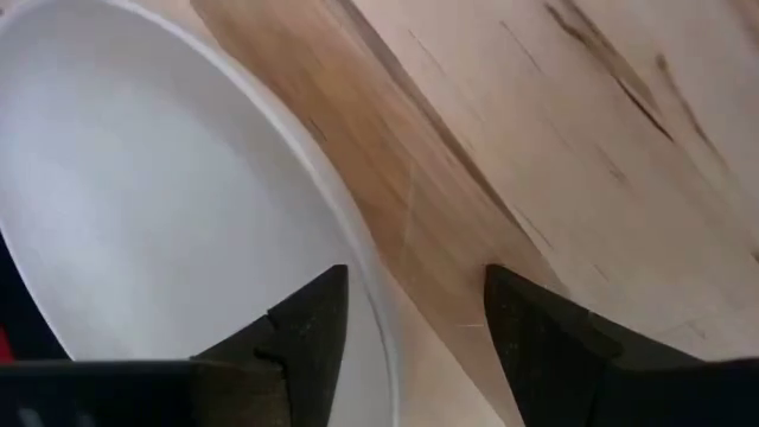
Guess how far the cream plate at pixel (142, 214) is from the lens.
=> 14.8 centimeters
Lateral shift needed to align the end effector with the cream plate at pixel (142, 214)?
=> 10.5 centimeters left
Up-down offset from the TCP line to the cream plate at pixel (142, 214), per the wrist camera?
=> 0.4 centimeters up
